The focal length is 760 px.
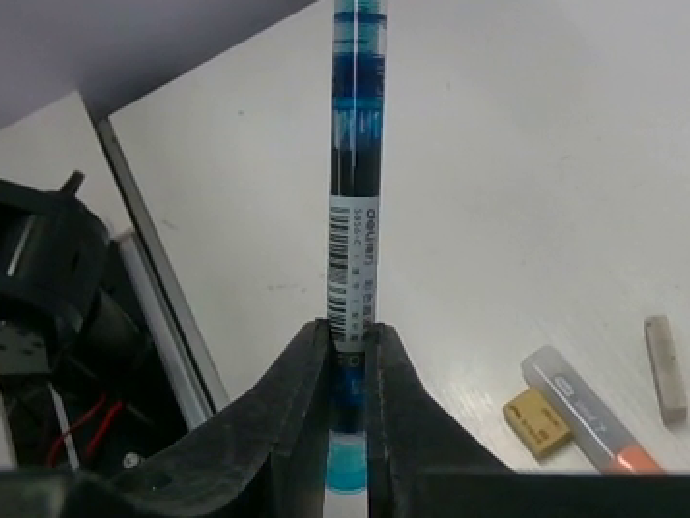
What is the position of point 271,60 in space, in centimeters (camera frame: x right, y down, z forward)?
(-6.3, -17.0, 65.3)

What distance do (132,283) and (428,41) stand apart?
11.75 inches

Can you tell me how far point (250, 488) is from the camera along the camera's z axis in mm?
72

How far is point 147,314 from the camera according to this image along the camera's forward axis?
52.9 centimetres

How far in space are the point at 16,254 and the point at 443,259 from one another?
25.1 centimetres

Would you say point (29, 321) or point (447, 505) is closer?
point (447, 505)

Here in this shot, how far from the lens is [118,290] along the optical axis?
545 millimetres

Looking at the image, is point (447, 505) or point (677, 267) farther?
point (677, 267)

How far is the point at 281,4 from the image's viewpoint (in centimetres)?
72.2

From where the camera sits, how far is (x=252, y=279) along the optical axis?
527mm

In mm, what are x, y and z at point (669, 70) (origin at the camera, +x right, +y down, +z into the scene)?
(230, -133, 523)

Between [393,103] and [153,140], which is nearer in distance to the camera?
[393,103]

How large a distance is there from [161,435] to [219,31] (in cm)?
40.5

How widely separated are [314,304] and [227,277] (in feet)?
0.238

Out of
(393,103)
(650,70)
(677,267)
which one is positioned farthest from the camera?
(393,103)

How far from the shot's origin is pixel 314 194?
554 mm

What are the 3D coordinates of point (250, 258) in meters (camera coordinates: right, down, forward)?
(-0.066, -0.001, 0.538)

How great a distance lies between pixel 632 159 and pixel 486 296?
0.138m

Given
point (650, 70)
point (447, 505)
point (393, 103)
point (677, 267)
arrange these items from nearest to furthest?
1. point (447, 505)
2. point (677, 267)
3. point (650, 70)
4. point (393, 103)

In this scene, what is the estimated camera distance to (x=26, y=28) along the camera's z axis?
64.1 cm

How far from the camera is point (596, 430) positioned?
0.390m

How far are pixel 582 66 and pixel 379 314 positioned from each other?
24.3cm

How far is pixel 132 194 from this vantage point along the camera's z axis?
619 millimetres
